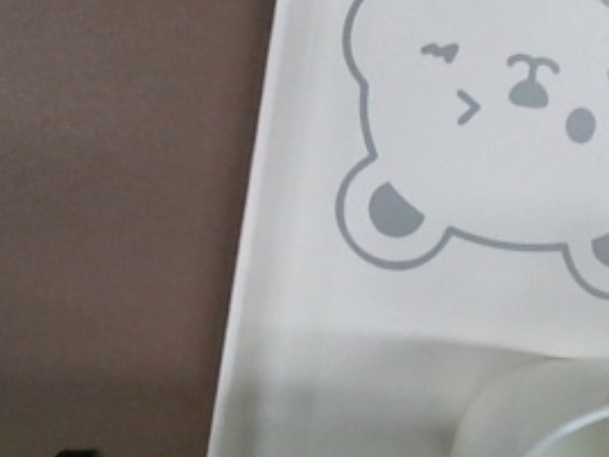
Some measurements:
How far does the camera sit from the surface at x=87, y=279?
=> about 0.244m
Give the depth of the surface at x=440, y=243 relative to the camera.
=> about 0.235m
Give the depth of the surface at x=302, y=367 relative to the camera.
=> about 0.239m
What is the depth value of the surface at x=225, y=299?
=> about 0.242m
